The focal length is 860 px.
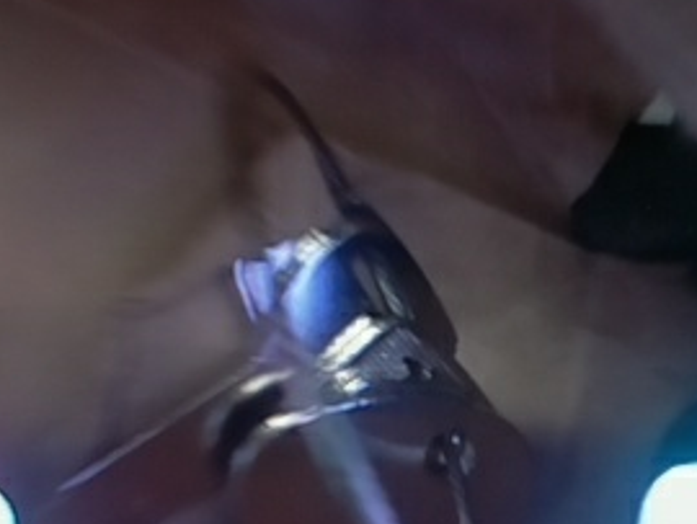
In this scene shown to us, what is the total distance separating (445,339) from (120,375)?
0.037 m

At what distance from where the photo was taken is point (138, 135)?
0.091 meters

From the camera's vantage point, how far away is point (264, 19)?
0.312ft

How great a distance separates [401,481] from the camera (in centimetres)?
10.0

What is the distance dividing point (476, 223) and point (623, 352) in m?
0.026

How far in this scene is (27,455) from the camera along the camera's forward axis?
8.8cm

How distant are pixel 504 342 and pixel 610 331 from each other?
1.5 centimetres

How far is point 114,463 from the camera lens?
3.55 inches

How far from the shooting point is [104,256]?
0.090 metres

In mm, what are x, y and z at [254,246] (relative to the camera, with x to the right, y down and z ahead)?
(-10, -2, 95)

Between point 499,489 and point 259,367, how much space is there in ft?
0.109

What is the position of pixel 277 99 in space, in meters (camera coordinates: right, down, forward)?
(-0.008, -0.018, 0.096)

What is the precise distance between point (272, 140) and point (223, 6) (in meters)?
0.016

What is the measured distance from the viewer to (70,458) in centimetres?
9.0

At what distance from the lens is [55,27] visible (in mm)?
88

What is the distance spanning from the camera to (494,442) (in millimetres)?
104

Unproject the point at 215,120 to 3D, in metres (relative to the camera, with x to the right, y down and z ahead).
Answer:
(-0.015, -0.016, 0.094)

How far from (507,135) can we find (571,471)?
4.2 centimetres
